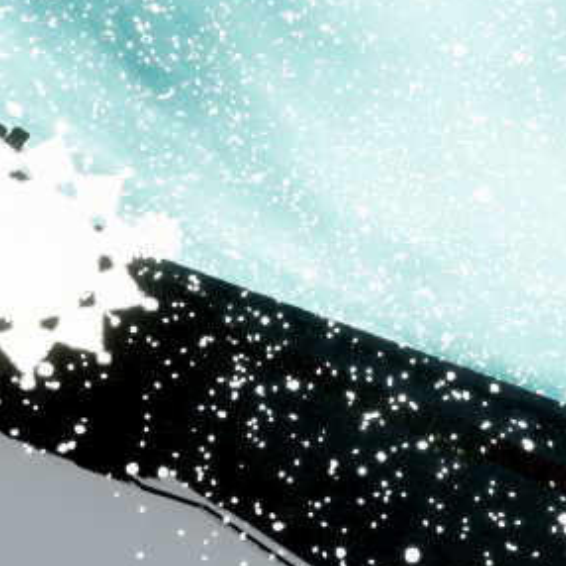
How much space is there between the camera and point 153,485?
27.4 metres

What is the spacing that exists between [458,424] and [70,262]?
2859 cm

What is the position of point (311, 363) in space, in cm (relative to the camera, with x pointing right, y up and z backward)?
(167, -433, -3321)

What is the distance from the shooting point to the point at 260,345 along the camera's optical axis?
3596 centimetres

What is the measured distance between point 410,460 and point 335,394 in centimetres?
560

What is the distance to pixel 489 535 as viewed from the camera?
942 inches

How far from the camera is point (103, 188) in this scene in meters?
0.49

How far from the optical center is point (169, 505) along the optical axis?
2632 centimetres

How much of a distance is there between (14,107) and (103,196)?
8.58 m

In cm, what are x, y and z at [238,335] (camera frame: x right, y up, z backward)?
(-233, -318, -3727)

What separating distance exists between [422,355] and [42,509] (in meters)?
18.1

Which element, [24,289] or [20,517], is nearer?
[24,289]

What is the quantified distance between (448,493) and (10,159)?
27.8 m

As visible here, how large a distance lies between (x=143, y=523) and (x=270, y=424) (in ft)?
40.4

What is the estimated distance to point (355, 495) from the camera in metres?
28.4

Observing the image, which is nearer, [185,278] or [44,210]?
[44,210]

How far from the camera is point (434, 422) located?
2783 cm

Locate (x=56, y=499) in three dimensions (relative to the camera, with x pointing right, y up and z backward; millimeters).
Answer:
(-6229, -6196, -18661)

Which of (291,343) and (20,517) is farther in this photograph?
(291,343)

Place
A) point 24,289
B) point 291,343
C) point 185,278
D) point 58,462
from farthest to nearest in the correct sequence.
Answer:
point 185,278
point 291,343
point 58,462
point 24,289

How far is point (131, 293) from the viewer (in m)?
0.49

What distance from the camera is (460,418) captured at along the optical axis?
1069 inches

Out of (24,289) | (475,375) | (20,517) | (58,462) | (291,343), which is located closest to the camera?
(24,289)
